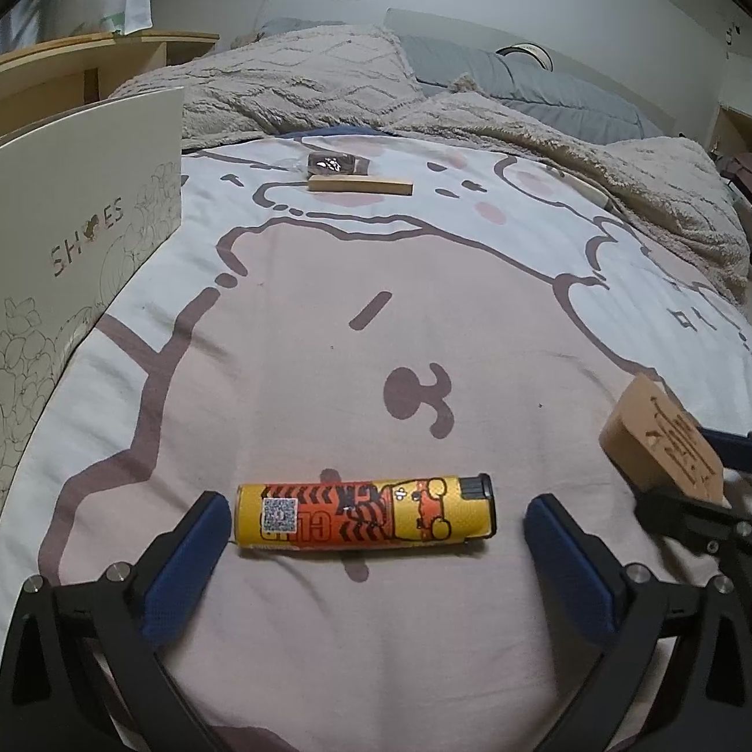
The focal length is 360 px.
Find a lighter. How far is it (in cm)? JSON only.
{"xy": [426, 510], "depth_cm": 9.8}
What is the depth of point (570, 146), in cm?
36.8
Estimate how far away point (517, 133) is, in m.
0.391
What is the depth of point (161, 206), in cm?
18.8
